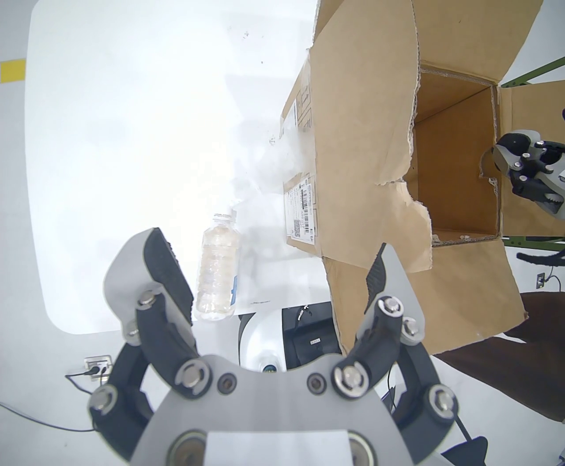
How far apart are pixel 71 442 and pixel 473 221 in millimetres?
1748

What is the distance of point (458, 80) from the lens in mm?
273

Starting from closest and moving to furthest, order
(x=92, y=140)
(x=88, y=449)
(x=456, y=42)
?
(x=456, y=42) < (x=92, y=140) < (x=88, y=449)

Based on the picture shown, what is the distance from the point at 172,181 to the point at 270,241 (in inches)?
7.81

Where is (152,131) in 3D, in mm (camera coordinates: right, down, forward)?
(-201, -171, 341)

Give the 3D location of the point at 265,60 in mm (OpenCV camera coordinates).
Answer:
(-16, -314, 368)

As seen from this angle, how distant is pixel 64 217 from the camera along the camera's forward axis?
1.056ft

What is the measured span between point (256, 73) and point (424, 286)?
426mm

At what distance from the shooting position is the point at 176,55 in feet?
1.10

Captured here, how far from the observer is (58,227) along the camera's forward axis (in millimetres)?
320

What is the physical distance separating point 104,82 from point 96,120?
63mm

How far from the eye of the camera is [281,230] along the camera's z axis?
1.304ft

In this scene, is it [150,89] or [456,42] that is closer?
[456,42]

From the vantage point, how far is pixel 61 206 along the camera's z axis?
0.32 metres

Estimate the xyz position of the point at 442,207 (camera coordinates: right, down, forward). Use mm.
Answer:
(324, -53, 394)

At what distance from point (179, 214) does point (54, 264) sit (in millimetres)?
216

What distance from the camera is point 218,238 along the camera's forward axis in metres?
0.33

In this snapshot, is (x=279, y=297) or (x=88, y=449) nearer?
(x=279, y=297)

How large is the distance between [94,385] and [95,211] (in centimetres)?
104.3

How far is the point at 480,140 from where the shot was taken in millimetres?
315

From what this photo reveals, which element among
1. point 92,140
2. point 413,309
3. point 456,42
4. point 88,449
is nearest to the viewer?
point 413,309

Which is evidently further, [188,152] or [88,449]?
[88,449]

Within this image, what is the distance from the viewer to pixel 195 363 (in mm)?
61
